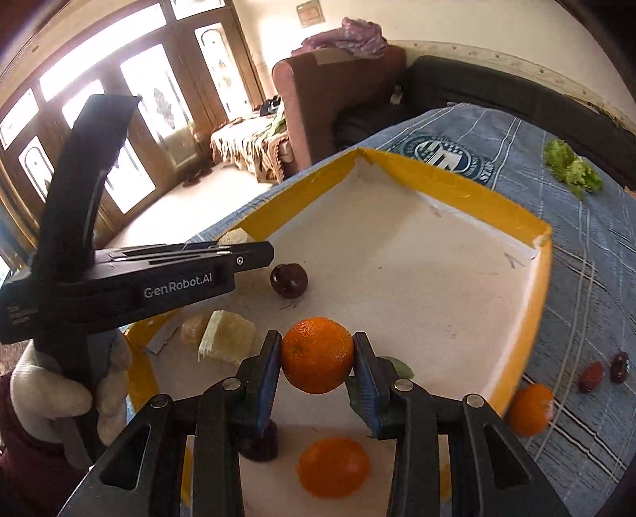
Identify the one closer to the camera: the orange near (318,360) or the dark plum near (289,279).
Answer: the orange
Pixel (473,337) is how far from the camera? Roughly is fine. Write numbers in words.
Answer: fourteen centimetres
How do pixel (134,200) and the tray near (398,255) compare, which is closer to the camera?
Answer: the tray near (398,255)
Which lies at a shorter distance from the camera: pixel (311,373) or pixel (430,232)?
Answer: pixel (311,373)
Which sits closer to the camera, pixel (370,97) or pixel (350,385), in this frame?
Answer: pixel (350,385)
